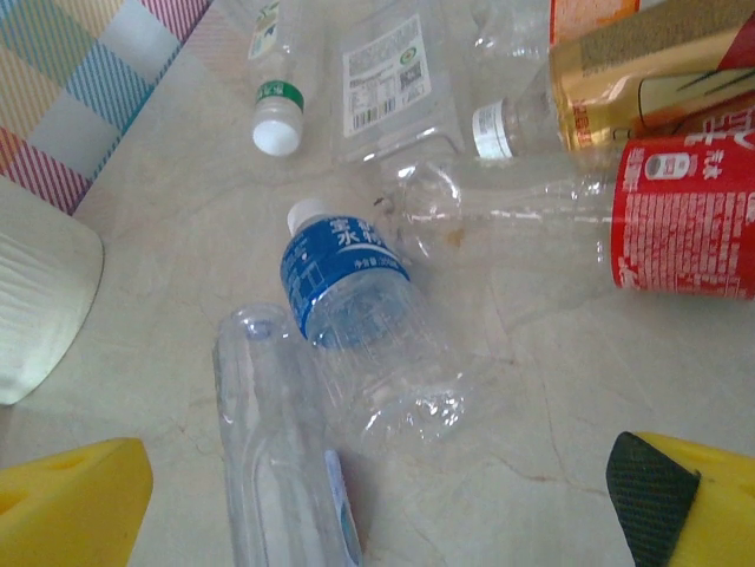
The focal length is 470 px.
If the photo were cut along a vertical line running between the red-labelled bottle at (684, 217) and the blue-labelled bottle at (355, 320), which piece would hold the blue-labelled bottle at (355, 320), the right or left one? left
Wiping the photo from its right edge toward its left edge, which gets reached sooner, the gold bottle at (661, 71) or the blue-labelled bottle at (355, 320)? the gold bottle
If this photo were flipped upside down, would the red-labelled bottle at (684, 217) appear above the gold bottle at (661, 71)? yes
